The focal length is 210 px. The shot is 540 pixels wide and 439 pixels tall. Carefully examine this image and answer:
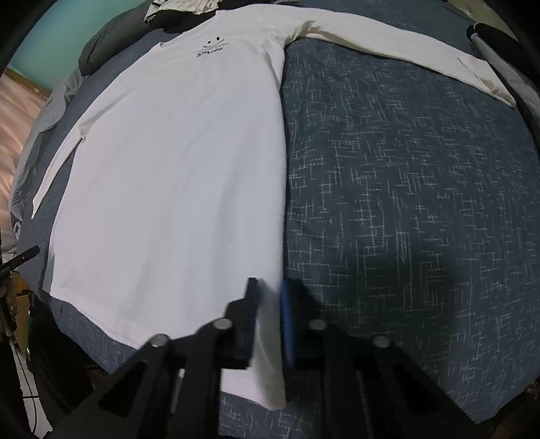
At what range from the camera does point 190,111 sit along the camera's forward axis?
0.190 meters

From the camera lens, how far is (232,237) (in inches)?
5.50

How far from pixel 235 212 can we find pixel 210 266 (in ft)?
0.135

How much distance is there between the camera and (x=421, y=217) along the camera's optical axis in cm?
10.7

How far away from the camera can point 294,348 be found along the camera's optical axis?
0.228 ft

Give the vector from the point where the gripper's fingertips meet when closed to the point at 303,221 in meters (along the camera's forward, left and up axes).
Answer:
(0.000, -0.020, 0.044)

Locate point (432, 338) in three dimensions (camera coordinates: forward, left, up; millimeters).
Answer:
(86, -100, -65)

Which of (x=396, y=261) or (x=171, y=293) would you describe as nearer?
(x=396, y=261)

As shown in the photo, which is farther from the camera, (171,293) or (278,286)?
(171,293)

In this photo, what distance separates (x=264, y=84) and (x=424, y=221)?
191mm

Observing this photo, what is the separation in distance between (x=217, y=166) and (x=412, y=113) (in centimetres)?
17.4

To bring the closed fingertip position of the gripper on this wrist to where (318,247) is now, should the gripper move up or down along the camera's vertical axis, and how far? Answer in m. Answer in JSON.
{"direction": "up", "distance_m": 0.028}

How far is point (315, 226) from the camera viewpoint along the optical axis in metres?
0.126

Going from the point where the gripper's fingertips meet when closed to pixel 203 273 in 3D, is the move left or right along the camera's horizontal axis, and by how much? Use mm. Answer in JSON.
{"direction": "left", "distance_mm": 48}

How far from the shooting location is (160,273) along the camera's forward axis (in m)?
0.149

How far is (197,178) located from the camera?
0.527 ft

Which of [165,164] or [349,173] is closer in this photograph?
[349,173]

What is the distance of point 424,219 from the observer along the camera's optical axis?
0.106 metres

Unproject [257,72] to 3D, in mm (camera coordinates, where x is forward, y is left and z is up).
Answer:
(181, 14, 179)

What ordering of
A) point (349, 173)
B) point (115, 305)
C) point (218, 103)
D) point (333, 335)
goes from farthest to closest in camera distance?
point (218, 103)
point (115, 305)
point (349, 173)
point (333, 335)

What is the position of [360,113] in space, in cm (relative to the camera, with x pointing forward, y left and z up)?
(14.0, -7.5, 9.9)

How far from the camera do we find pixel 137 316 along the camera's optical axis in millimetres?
146

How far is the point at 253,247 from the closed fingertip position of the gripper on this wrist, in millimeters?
30

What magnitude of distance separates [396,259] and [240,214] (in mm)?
105

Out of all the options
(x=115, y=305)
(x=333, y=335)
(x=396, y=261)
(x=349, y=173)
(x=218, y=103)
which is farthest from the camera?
(x=218, y=103)

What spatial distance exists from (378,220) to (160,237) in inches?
6.49

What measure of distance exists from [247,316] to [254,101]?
18.3 centimetres
